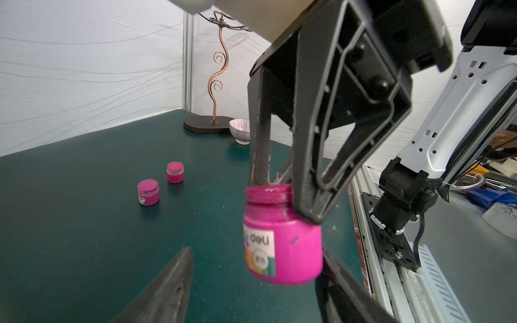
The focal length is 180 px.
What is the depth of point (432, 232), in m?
0.430
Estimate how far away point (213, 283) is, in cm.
24.5
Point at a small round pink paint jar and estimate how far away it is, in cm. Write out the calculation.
Location: (148, 187)
Endpoints: (147, 179), (148, 205)
Span in pixels = √((148 − 147)² + (205 − 179)²) = 26 px
Real span ≈ 4.4 cm
Depth = focal length × real span / span in pixels = 180 × 4.4 / 26 = 30.5 cm
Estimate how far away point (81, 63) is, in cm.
44.3
